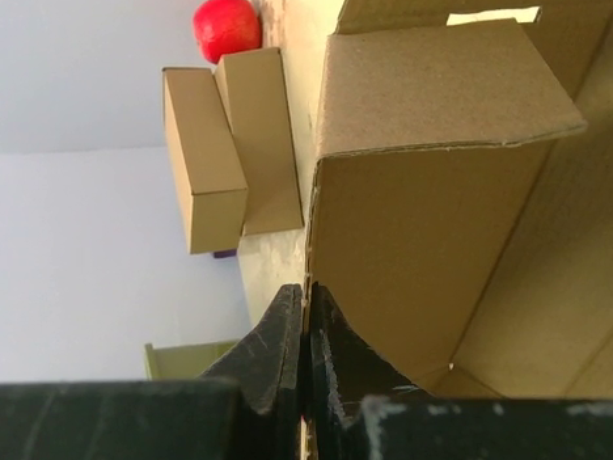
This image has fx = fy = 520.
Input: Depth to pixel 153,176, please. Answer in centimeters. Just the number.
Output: 91.8
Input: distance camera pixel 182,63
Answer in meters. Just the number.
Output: 0.731
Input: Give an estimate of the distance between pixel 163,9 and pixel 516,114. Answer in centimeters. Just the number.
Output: 61.4
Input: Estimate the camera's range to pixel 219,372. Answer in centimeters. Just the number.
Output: 8.5
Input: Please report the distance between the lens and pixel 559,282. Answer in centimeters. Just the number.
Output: 20.9
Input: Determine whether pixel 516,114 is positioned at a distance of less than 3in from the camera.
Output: nope
